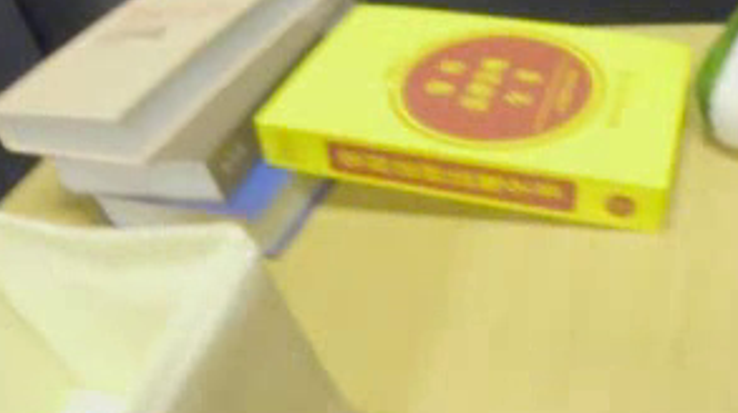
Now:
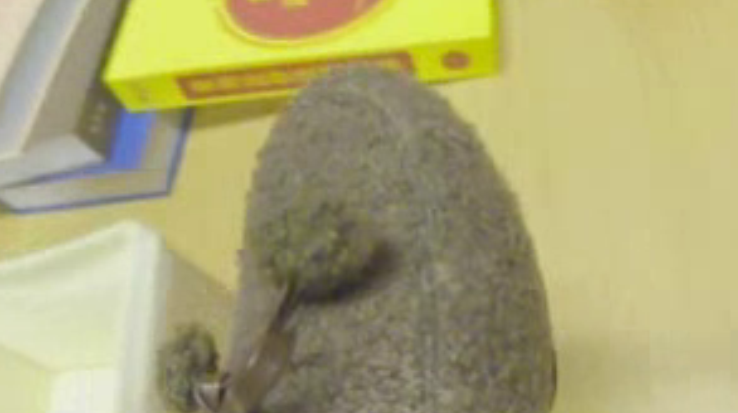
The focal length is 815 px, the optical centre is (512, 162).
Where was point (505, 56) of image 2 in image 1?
[672, 215]
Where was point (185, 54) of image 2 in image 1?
[344, 122]
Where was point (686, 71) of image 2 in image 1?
out of view
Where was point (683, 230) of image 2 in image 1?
out of view
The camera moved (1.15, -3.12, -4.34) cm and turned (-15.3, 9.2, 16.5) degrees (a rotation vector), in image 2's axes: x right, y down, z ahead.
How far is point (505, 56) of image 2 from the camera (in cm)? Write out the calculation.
In image 1: (672, 215)
Lens distortion: too large to triangulate
Depth ≈ 53.8 cm
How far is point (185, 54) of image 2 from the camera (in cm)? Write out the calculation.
In image 1: (344, 122)
Lens distortion: too large to triangulate
Depth ≈ 50.3 cm
